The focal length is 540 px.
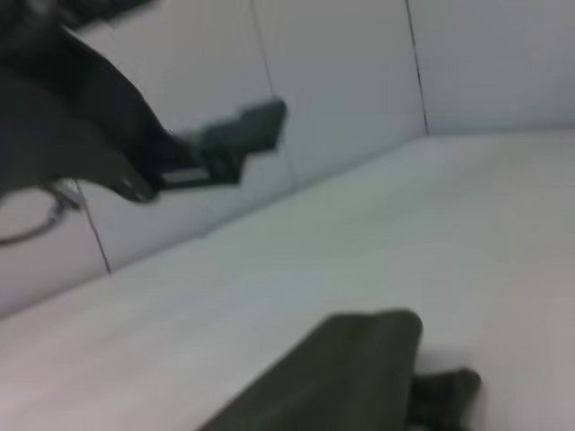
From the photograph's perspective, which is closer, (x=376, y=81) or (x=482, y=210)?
(x=482, y=210)

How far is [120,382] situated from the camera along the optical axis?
1.612 feet

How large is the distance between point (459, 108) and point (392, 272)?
691 millimetres

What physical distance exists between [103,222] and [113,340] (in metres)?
0.298

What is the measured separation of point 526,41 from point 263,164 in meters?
0.522

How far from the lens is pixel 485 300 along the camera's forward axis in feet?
1.553

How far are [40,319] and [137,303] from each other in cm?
13.7

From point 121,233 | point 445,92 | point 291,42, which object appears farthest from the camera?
point 445,92

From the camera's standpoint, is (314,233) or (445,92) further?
(445,92)

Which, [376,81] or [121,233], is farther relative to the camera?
[376,81]

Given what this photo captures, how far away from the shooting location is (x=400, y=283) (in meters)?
0.547

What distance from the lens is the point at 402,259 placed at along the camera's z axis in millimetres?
604

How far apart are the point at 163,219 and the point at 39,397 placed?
1.399 ft

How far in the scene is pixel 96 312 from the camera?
26.81 inches

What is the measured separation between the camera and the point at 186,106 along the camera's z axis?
2.967 feet

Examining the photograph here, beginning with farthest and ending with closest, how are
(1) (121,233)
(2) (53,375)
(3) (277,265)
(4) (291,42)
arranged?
(4) (291,42) → (1) (121,233) → (3) (277,265) → (2) (53,375)

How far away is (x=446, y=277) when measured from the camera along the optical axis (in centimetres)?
53.5

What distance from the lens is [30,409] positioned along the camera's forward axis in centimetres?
48.6

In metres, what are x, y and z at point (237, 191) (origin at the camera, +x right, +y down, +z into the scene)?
(-0.099, -0.047, 0.979)

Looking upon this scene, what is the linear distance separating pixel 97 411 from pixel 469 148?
82.4cm

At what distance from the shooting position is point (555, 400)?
33.4 cm

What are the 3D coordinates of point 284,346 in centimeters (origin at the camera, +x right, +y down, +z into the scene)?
(-0.7, 11.3, 48.0)

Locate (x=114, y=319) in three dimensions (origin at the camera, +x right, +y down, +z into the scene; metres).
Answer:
(-0.210, 0.120, 0.646)
